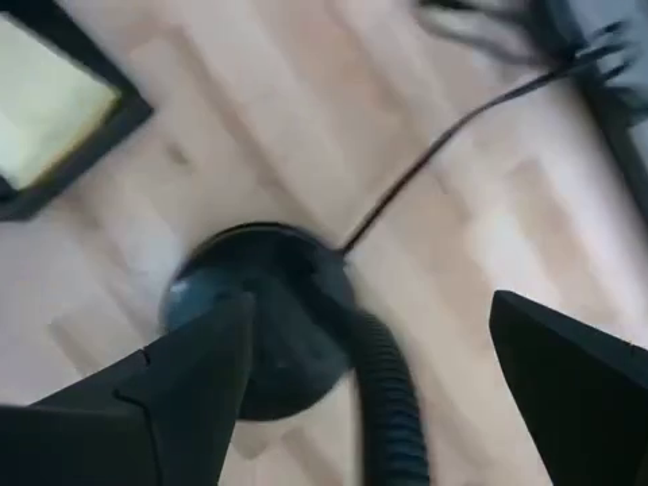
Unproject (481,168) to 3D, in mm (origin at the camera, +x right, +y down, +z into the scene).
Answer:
(119, -57, 327)

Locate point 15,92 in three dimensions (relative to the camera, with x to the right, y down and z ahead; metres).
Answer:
(-0.183, -0.089, 0.265)

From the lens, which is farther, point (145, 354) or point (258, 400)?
point (258, 400)

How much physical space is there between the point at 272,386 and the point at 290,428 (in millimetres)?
51

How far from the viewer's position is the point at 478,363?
339 millimetres

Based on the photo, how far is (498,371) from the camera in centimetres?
34.3

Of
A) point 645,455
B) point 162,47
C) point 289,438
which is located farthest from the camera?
point 289,438

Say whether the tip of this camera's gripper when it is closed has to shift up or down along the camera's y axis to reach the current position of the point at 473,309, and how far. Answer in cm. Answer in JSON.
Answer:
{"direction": "down", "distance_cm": 3.4}

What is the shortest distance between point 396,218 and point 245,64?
147 millimetres

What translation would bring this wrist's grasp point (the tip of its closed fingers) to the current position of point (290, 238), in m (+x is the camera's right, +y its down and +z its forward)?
(-0.037, -0.021, 0.185)

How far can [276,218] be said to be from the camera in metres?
0.303

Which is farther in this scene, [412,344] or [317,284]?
[412,344]

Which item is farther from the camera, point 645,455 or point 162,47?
point 162,47

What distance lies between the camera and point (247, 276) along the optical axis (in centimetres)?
28.4

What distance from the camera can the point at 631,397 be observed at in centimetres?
6.1

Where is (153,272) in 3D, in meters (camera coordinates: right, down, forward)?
(-0.112, 0.019, 0.292)

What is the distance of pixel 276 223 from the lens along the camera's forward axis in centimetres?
30.2

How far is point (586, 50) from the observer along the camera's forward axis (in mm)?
321

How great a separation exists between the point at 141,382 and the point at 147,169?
0.248 metres

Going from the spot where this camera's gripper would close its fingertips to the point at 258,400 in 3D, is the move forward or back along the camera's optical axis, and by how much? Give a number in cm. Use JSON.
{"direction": "forward", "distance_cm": 17.8}

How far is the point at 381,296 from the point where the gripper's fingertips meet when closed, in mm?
215

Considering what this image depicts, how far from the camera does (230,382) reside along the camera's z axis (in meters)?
0.089

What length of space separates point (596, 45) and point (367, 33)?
17.6 cm

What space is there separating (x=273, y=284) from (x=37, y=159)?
0.531 ft

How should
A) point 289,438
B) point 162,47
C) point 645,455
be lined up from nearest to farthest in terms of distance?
1. point 645,455
2. point 162,47
3. point 289,438

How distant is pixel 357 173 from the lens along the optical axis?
0.311 meters

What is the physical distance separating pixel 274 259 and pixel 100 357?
130mm
